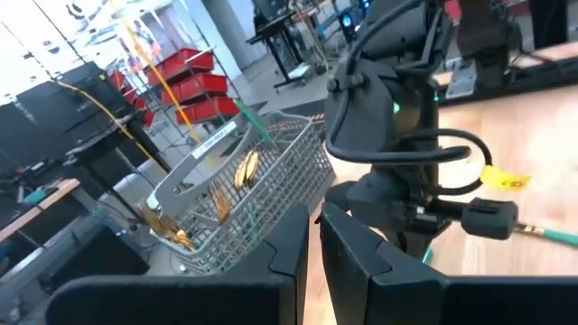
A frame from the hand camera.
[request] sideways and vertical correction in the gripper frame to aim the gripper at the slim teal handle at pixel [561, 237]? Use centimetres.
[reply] 27.3 cm to the right / 12.0 cm down
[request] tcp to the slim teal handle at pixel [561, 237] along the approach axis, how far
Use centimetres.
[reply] 16.4 cm
